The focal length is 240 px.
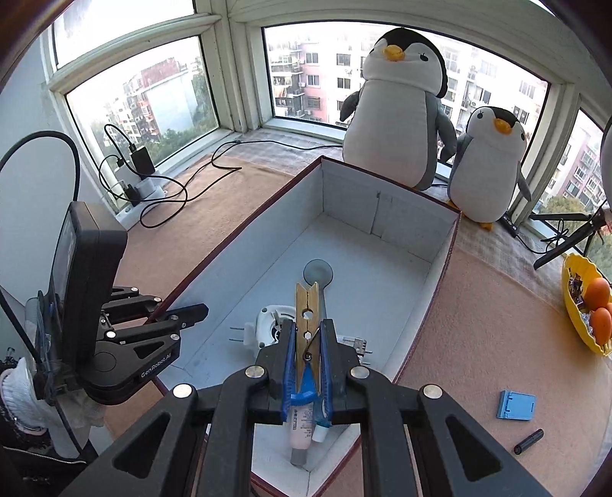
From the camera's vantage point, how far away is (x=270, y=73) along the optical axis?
464 millimetres

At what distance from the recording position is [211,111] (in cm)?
51.2

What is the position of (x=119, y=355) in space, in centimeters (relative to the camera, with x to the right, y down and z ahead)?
(-11.9, 5.7, 10.6)

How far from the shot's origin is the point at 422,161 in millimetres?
327

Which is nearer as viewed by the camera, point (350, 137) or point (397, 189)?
point (397, 189)

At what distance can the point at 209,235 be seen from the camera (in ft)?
1.154

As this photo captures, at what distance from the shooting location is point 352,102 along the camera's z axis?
0.348 meters

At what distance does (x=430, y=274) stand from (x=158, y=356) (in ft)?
0.938

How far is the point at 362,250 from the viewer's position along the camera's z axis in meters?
0.318

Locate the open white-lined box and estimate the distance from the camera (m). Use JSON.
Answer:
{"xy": [386, 268], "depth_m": 0.300}

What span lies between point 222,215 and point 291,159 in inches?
7.90

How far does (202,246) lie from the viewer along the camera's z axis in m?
0.340

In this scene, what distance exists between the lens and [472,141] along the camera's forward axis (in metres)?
0.264

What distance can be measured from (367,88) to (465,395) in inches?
17.96

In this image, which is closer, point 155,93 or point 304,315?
point 304,315

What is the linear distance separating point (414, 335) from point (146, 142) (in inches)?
24.87

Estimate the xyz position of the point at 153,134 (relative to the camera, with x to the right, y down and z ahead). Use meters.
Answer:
(-0.370, -0.318, 0.415)

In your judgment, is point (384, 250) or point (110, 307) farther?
point (384, 250)
